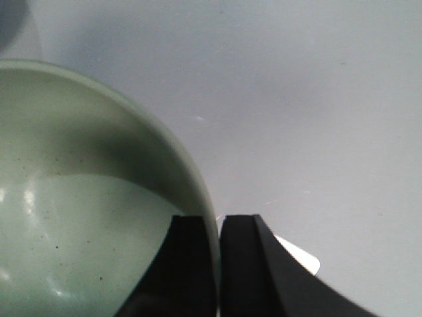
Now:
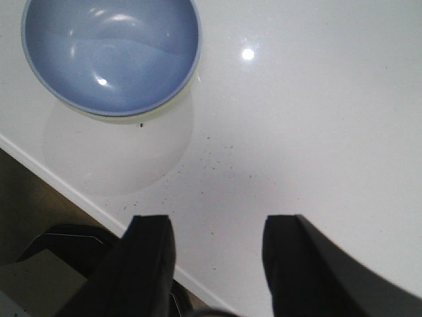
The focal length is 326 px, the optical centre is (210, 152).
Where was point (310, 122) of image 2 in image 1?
[328, 227]
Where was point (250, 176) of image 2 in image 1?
hidden
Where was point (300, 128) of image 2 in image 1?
[314, 237]
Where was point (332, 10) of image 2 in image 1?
[349, 38]
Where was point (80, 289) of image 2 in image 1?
on the gripper
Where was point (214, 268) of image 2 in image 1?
out of view
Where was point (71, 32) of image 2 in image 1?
out of view
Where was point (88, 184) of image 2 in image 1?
out of view
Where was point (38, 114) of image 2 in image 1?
out of view
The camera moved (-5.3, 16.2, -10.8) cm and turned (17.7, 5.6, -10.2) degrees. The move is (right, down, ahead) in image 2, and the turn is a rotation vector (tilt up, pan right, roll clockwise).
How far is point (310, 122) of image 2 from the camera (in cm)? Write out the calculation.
In image 1: (328, 227)
Lens distortion: small
With the camera's turn undone = (328, 227) rotated by (-17.7, -5.6, 10.2) degrees = (281, 361)
Shift in y = 361 - 122 = 239 px
Pixels from centre = 361 - 152 = 209 px
Depth = (focal length * move down - pixels from centre * move ahead) / shift = (326 * 16.2 - 209 * (-10.8)) / 239 = (5281.2 - (-2257.2)) / 239 = 7538.4 / 239 = 31.5 cm
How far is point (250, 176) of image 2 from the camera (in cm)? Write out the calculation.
In image 1: hidden, so can't triangulate
Depth by eye: about 30.2 cm
